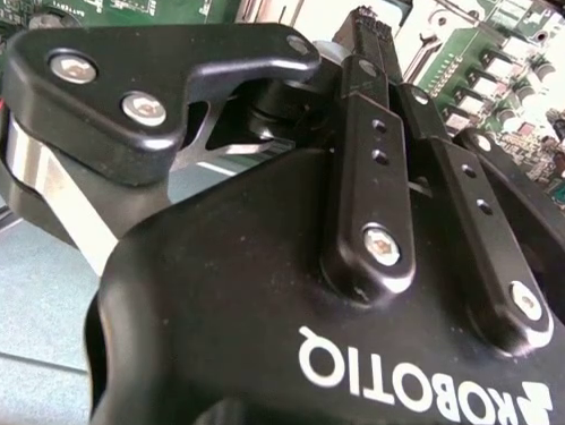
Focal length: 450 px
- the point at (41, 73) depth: 6.7 centimeters
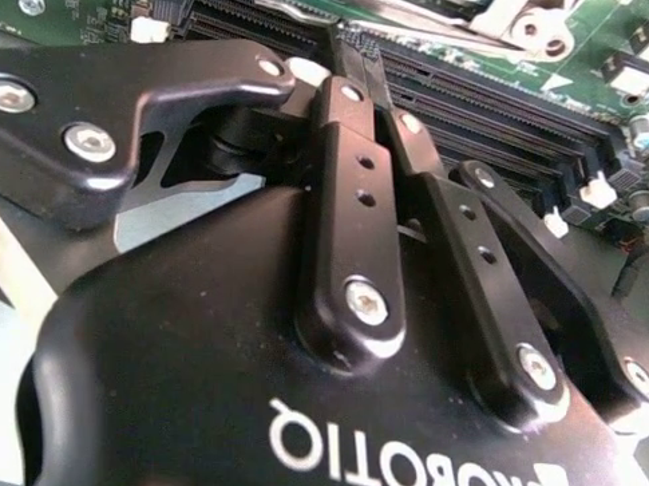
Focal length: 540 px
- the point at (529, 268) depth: 10.1 centimeters
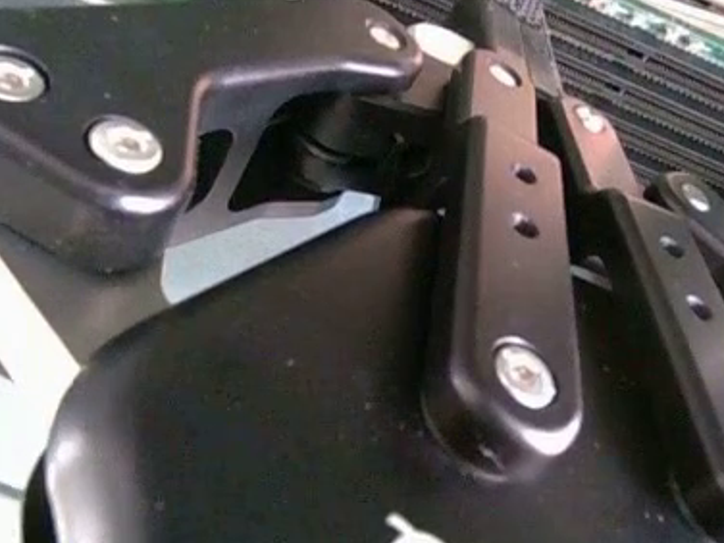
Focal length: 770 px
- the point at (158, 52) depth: 8.1 centimeters
